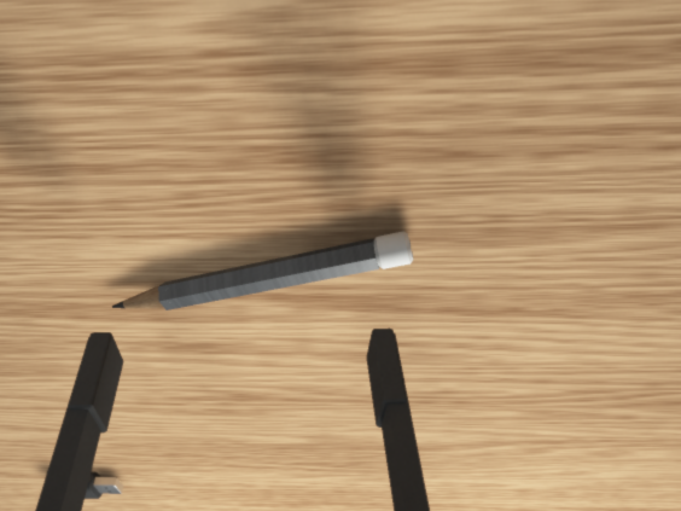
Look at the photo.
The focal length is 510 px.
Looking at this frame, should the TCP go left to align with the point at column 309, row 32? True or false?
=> false
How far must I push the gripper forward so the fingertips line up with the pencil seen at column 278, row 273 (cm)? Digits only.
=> 2.2
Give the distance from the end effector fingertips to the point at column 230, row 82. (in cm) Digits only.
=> 6.5
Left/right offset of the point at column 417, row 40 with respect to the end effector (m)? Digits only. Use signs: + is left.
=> -0.039
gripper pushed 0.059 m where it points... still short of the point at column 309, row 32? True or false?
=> false
